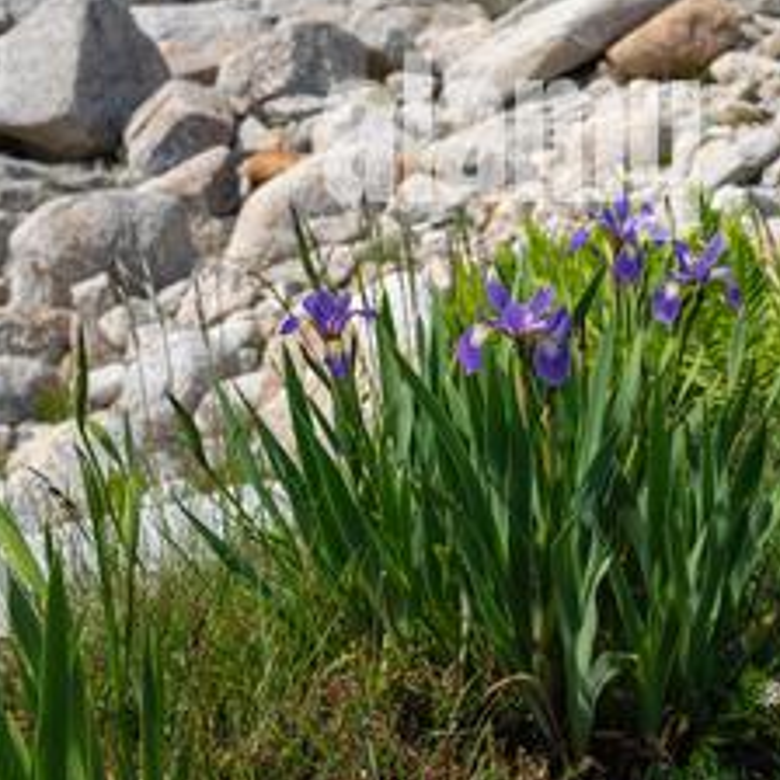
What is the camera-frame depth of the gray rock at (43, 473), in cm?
669.5
